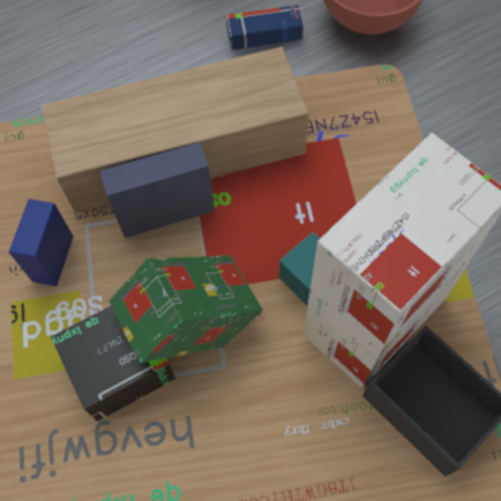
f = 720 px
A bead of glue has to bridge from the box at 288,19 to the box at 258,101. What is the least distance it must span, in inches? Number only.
2

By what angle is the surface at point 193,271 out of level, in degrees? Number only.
46

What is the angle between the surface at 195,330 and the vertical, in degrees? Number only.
0

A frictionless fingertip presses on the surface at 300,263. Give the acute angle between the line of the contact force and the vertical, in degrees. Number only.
0

